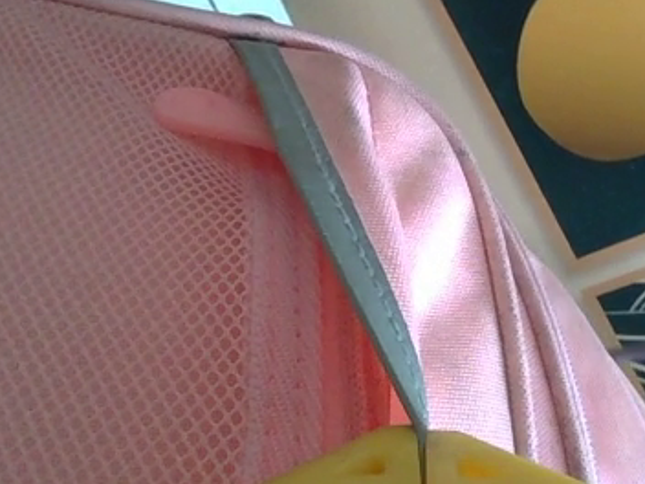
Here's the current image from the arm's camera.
[INFO] point [543, 253] observed depth: 703 mm
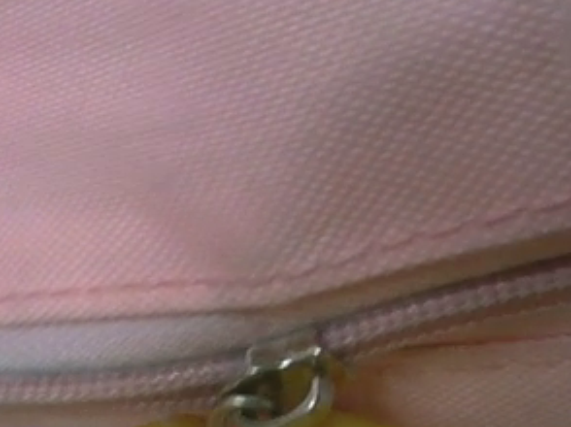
[INFO] point [560, 387] observed depth: 87 mm
